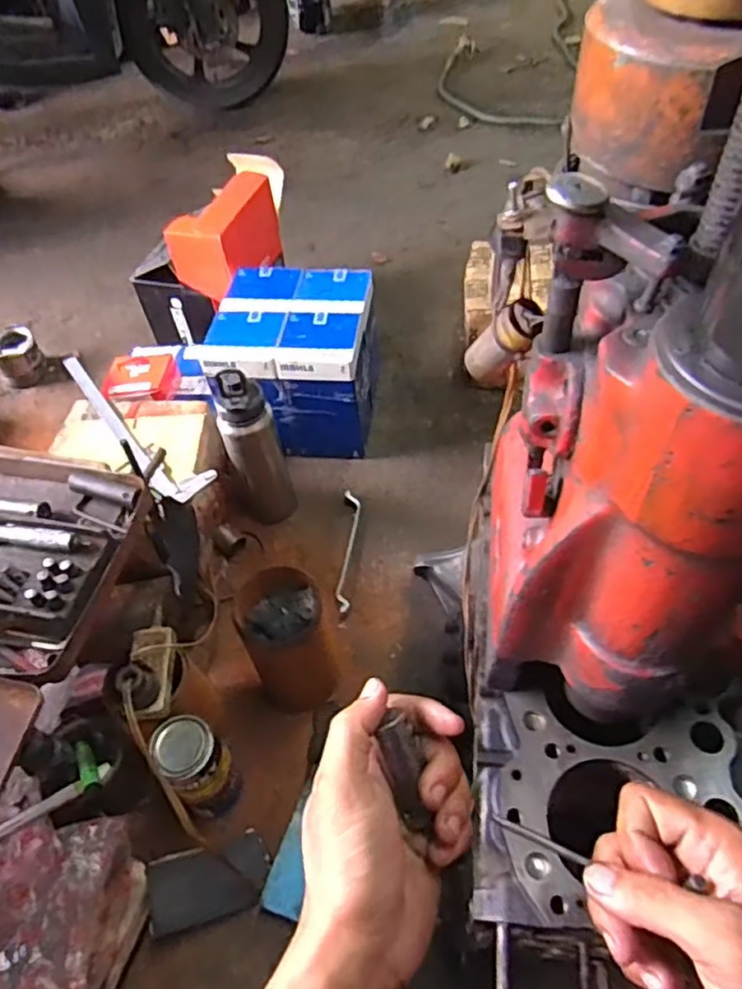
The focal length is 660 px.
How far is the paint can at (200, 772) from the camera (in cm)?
75.4
